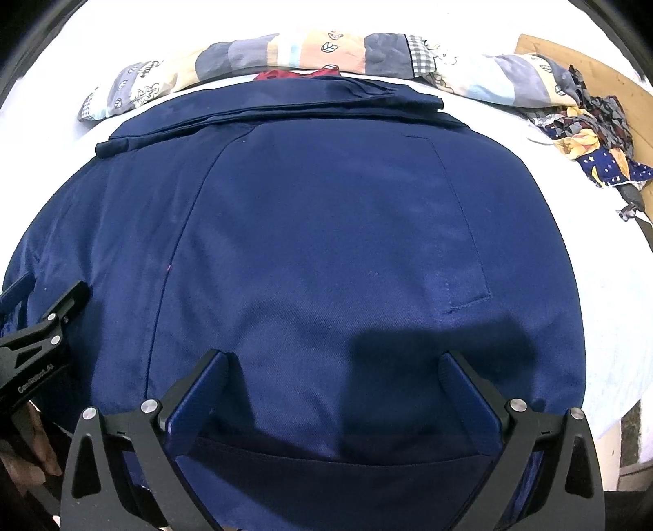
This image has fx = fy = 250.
**Question:** Can you measure the spot at pixel (274, 330) to the spot at pixel (247, 464), in inches? Tell me briefly.
**Answer:** roughly 2.4 in

**Question:** Please report the distance between the lens and the spot at pixel (411, 288). (in inches) Tell me briefly.
**Answer:** Depth: 4.5 in.

**Question:** From where the camera stands, is the spot at pixel (378, 458) or the spot at pixel (385, 280) closer? Answer in a sentence.
**Answer:** The spot at pixel (378, 458) is nearer the lens.

**Question:** How far does the camera sit from the spot at pixel (247, 464), in inches? Answer in a sentence.
**Answer:** The spot at pixel (247, 464) sits about 3.2 in away.

